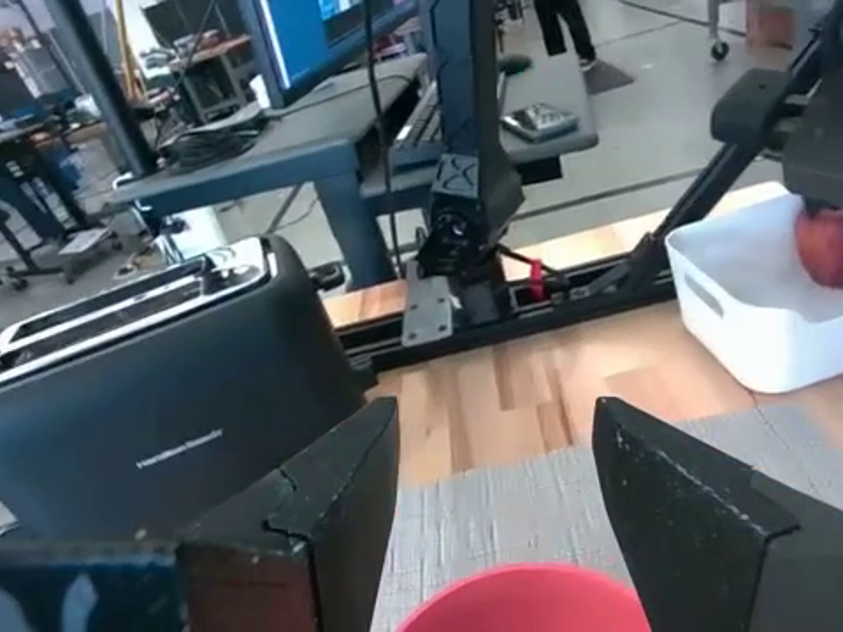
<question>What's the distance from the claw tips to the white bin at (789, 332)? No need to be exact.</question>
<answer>Measured from the fingertips, the white bin at (789, 332) is 338 millimeters away.</answer>
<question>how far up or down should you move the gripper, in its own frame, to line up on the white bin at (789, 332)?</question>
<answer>The TCP, moving up or down in the gripper's own frame to center on the white bin at (789, 332), needs to go 78 millimeters down.</answer>
